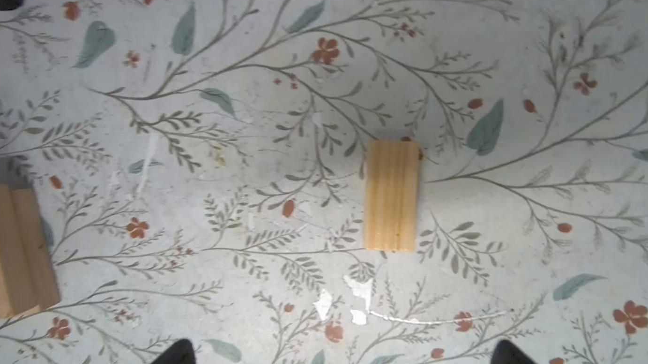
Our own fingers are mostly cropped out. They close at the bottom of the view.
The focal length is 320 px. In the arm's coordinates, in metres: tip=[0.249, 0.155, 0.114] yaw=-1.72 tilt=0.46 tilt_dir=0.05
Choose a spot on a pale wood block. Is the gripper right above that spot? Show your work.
Pale wood block: pixel (393, 157)
Where the gripper would land: (357, 259)
Error right in the picture ~ 0.021 m
Error up in the picture ~ 0.060 m
Picture right, in the arm's axes = (cos(yaw), sin(yaw)) = (cos(-1.72), sin(-1.72)) = (-0.149, -0.989)
Picture up, in the arm's axes = (-sin(yaw), cos(yaw)) = (0.989, -0.149)
Move = error right * picture right + error up * picture up = 0.021 * (-0.149, -0.989) + 0.060 * (0.989, -0.149) = (0.056, -0.030) m
Target = tip + move = (0.249, 0.155) + (0.056, -0.030) = (0.305, 0.125) m
Distance to move = sqrt(0.056**2 + (-0.030)**2) = 0.064 m
Lined up (within 0.02 m)? 0.064 >= 0.02, so no
